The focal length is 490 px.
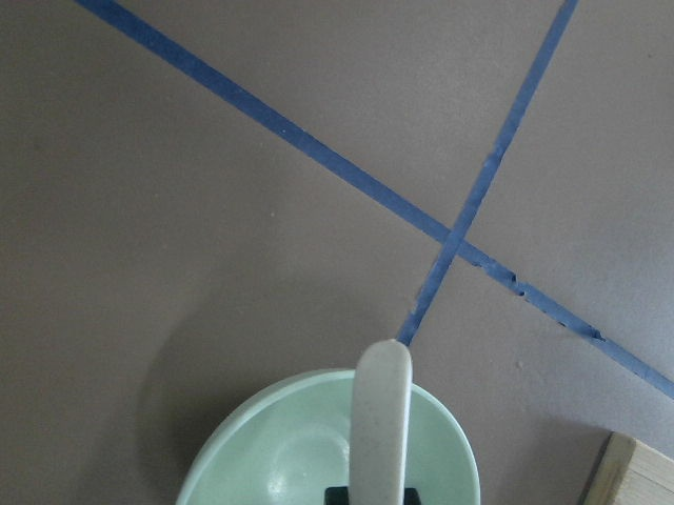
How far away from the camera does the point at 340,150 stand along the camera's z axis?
25.4cm

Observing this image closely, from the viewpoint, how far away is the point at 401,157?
26.6 cm

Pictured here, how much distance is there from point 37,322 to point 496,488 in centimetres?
27.0

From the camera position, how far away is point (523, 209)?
0.973 ft

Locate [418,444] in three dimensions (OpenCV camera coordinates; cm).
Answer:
(4.0, 9.3, 24.0)

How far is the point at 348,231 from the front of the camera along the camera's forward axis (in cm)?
25.7

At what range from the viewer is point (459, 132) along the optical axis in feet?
0.912

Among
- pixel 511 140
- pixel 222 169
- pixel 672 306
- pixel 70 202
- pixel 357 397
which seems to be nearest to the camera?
pixel 357 397

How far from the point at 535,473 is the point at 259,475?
0.184 metres

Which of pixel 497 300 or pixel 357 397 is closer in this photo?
pixel 357 397

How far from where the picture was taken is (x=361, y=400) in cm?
13.5

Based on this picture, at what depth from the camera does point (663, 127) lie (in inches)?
13.20

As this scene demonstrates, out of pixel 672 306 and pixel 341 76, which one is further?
pixel 672 306

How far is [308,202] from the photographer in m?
0.249

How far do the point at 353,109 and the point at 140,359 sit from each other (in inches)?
6.34

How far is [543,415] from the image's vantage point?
0.310 m

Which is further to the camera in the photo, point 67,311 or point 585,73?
point 585,73

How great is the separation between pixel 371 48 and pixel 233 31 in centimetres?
7.2

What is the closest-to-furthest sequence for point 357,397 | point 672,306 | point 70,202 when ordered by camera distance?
point 357,397
point 70,202
point 672,306

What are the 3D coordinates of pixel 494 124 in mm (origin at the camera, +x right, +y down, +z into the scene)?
(92, -76, 286)

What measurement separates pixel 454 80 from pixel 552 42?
7.6cm

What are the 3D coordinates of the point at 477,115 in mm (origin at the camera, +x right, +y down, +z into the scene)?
(81, -80, 282)

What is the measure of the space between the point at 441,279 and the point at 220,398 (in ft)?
0.443
